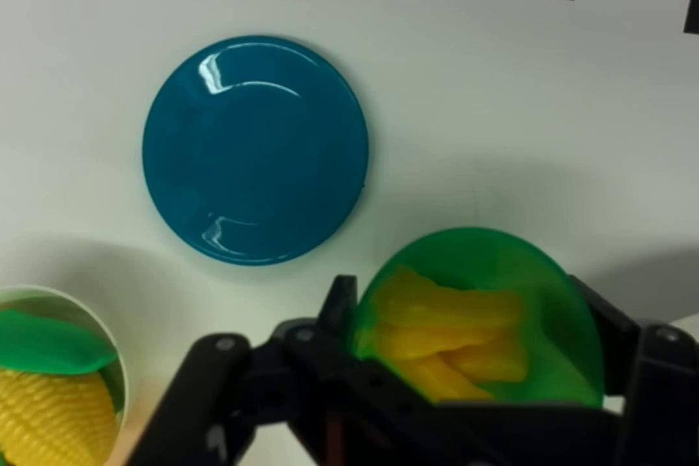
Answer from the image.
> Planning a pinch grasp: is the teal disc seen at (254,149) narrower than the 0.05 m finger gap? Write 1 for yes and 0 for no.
0
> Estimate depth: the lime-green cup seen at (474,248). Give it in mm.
151 mm.
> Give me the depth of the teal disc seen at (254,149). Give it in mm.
207 mm.
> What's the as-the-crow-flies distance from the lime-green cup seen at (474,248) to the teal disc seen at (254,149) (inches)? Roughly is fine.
4 in.
